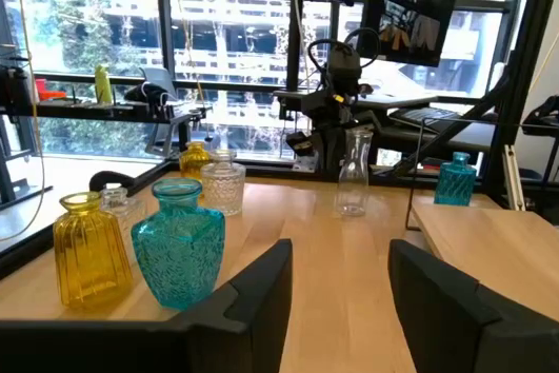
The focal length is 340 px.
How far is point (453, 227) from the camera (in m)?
0.476
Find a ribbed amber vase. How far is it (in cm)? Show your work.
Location: (91, 258)
Opposite edges: (79, 192), (99, 303)
Size in the image = sqrt((99 - 79)^2 + (303 - 192)^2) = 113 px
Physical size: about 11.3 cm
Distance = focal length * physical size / size in the image = 340 * 11.3 / 113 = 34.0 cm
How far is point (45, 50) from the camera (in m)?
3.135
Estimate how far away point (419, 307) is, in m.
0.082
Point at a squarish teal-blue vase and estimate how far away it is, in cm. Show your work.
Location: (177, 237)
Opposite edges: (134, 243), (223, 243)
Size in the image = 223 - 134 = 89 px
Physical size: about 8.4 cm
Distance = focal length * physical size / size in the image = 340 * 8.4 / 89 = 32.1 cm
